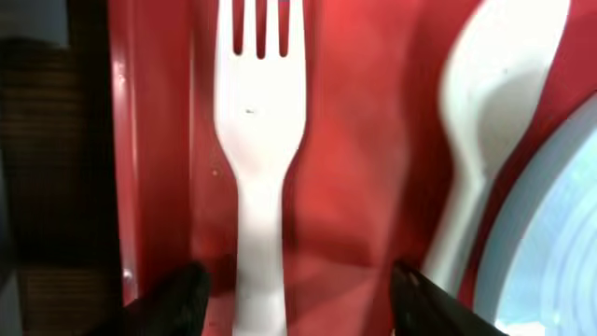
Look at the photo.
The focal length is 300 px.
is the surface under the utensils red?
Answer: yes, the surface under them is red.
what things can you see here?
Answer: there's a white fork, another white utensil that looks like a spoon, part of a pale round dish-like item, a red tray or box, and dark gripper tips at the bottom.
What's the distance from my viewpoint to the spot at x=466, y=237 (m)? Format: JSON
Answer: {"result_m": 0.093}
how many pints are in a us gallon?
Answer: there are 8 pints in a us gallon.
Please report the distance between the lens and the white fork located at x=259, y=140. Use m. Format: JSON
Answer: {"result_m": 0.085}
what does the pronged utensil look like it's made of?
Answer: white plastic
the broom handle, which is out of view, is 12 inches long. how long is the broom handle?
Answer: 12 inches
